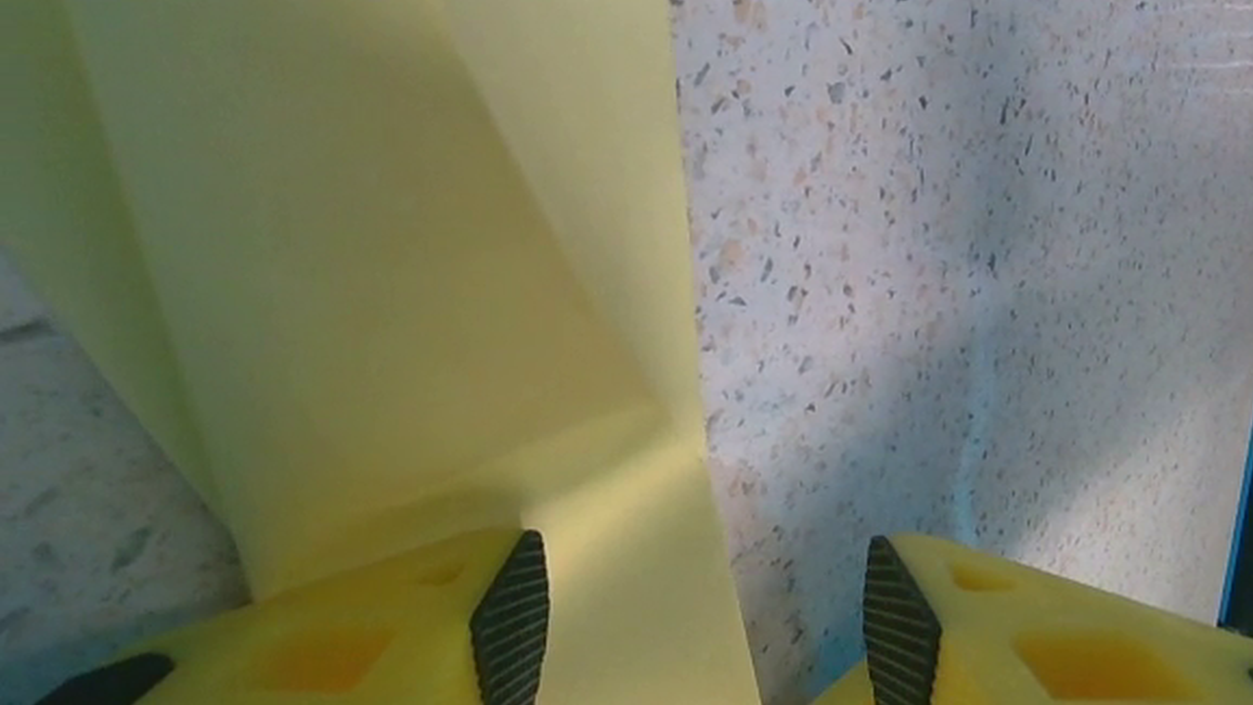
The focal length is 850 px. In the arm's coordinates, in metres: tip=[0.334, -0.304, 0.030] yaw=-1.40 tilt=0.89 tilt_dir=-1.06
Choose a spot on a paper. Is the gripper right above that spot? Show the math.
Paper: pixel (326, 176)
Going straight down, the gripper lands at: (602, 520)
Gap right in the image ≈ -0.031 m
Gap up in the image ≈ 0.046 m
Image right, in the arm's axes = (cos(yaw), sin(yaw)) = (cos(-1.40), sin(-1.40)) = (0.170, -0.985)
Image up, in the arm's axes = (-sin(yaw), cos(yaw)) = (0.985, 0.170)
Move = gap right × image right + gap up × image up = -0.031 × (0.170, -0.985) + 0.046 × (0.985, 0.170) = (0.040, 0.038) m
New position = tip + move = (0.334, -0.304) + (0.040, 0.038) = (0.374, -0.266) m
Distance to move = √(0.040² + 0.038²) = 0.055 m
Lined up (within 0.02 m)? 0.055 ≥ 0.02, so no
